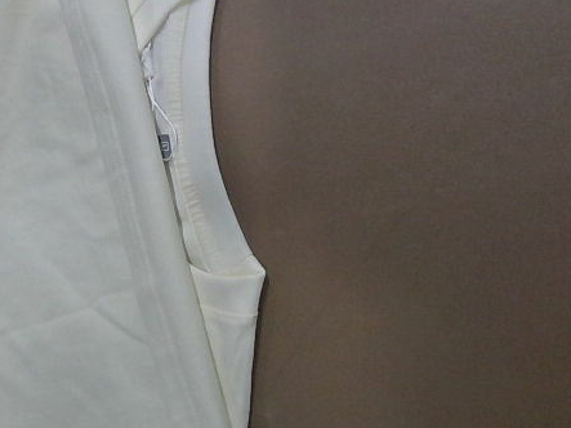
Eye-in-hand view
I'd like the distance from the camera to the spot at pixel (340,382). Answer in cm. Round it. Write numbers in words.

Thirty centimetres

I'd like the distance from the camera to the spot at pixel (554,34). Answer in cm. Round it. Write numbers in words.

Twenty-six centimetres

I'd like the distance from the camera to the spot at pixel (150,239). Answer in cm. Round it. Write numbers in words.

Thirty-four centimetres

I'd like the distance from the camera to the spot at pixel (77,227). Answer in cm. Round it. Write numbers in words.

Thirty-seven centimetres

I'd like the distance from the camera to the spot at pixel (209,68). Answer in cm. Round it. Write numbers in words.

Thirty-three centimetres

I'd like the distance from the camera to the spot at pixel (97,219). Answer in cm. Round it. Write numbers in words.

Thirty-six centimetres

